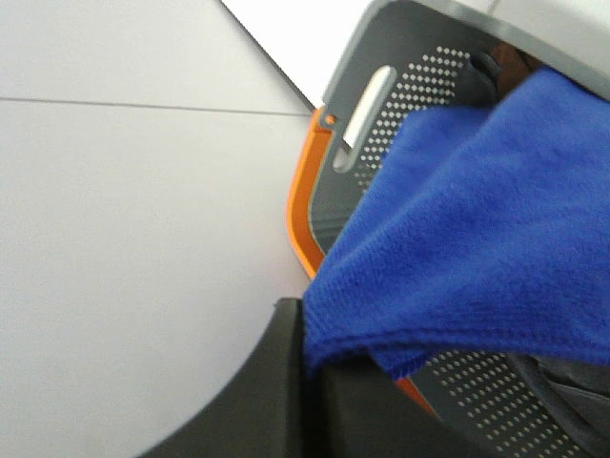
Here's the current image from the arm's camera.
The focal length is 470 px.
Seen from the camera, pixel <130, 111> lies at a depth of 564 mm.
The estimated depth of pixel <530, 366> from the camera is 427 mm.
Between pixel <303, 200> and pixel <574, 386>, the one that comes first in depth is pixel <574, 386>.
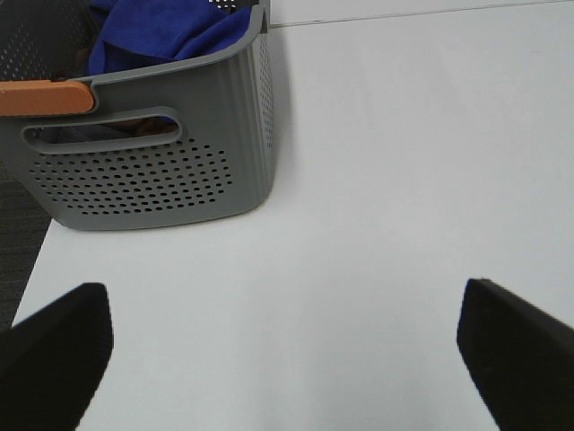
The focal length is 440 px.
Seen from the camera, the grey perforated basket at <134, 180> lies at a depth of 389 mm.
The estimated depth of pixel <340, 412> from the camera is 331 mm.
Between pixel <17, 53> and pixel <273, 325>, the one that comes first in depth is pixel <273, 325>.
